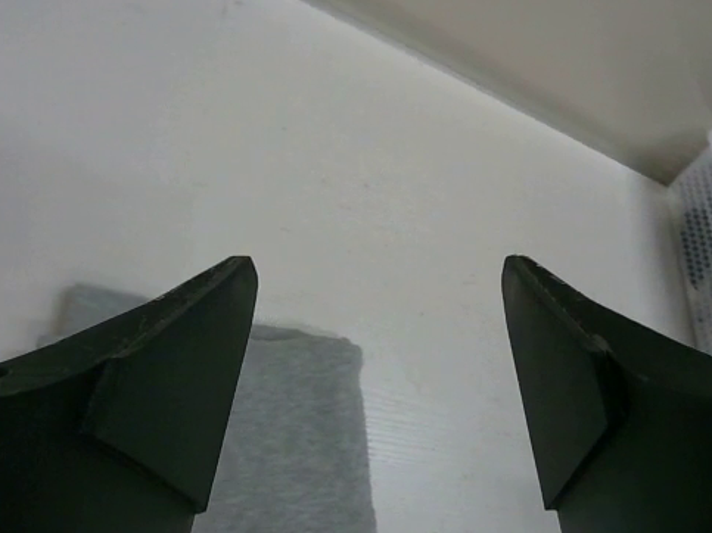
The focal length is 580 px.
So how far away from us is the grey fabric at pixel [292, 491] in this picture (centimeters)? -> 36.5
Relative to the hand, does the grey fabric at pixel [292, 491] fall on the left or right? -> left
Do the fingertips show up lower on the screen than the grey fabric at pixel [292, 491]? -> no
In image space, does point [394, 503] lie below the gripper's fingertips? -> yes
